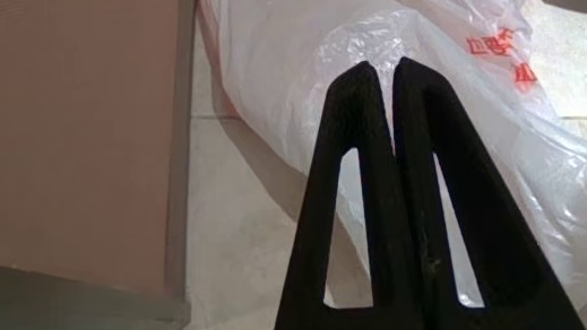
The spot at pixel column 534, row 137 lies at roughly 20.6 inches from the camera.
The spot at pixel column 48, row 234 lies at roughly 14.7 inches from the camera.
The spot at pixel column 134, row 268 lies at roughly 19.9 inches from the camera.
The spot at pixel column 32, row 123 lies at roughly 14.0 inches from the camera.
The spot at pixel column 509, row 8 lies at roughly 25.3 inches from the camera.
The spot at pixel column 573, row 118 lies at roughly 27.2 inches from the camera.
